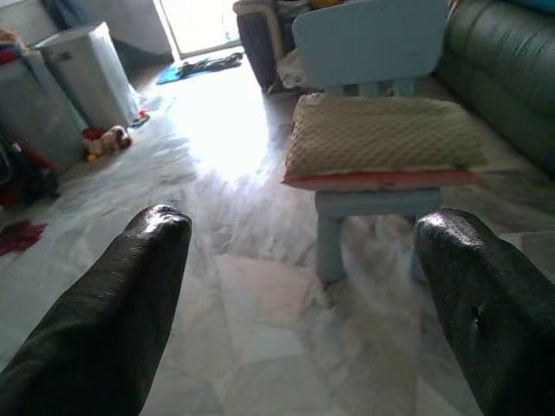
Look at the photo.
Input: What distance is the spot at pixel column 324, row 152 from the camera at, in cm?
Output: 82
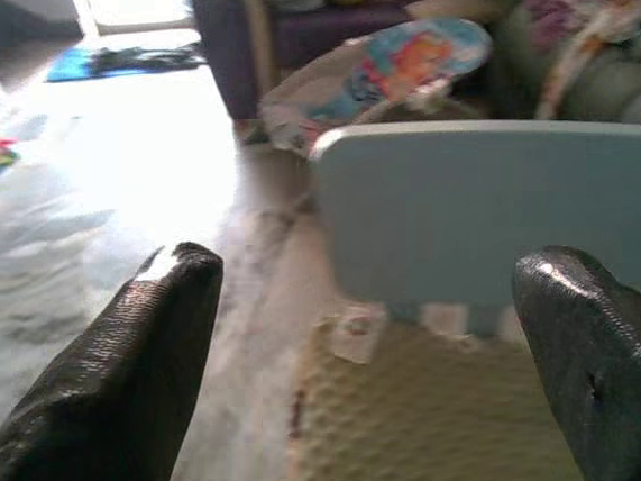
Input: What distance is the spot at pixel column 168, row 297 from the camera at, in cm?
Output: 8
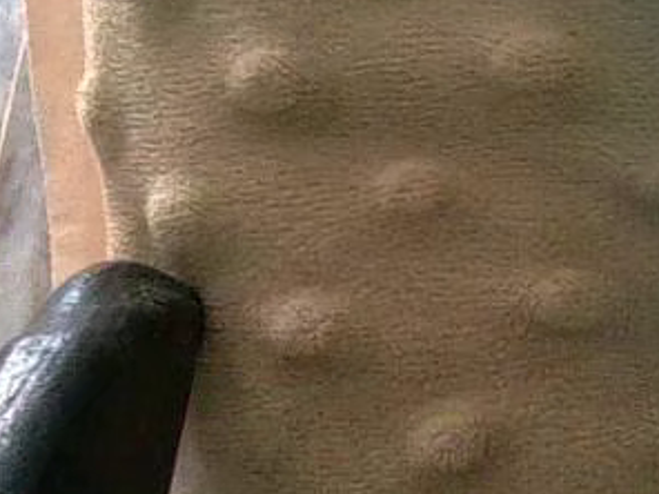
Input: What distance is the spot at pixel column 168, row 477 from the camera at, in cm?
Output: 9
